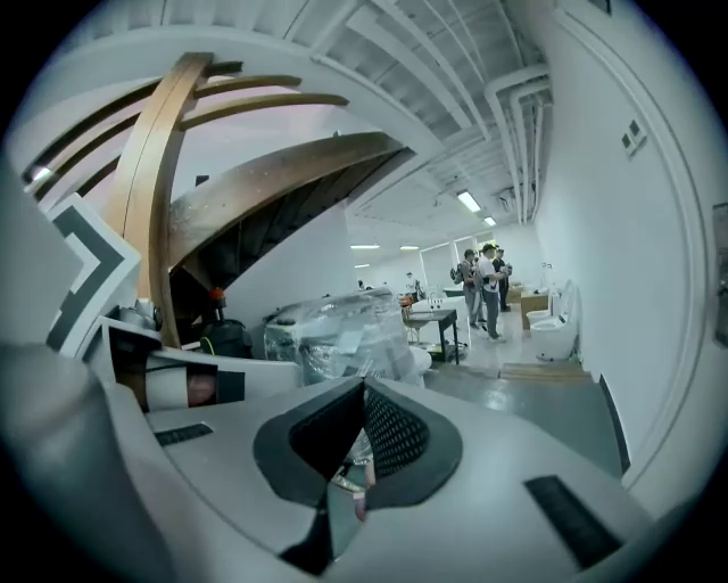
Input: Is distance camera to pixel column 452, row 186 smaller than 5.8 metres? Write 1 for yes and 0 for no.
Output: 1
Input: Work out how much farther pixel column 329, row 269 lies from the camera than pixel column 298, row 271 does. Answer in meters.
Output: 0.29 metres.
Input: how far away is pixel column 388, row 205 from the camera in this shot
Answer in meters.
Output: 2.99 metres, roughly.
